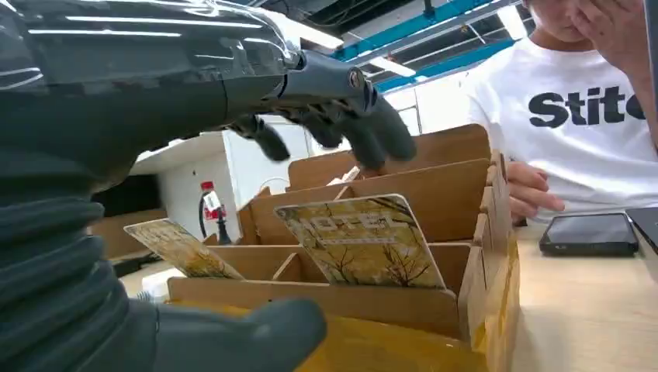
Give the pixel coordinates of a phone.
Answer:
(590,232)

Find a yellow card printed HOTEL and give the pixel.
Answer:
(365, 241)

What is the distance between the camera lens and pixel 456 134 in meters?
0.257

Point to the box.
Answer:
[449,202]
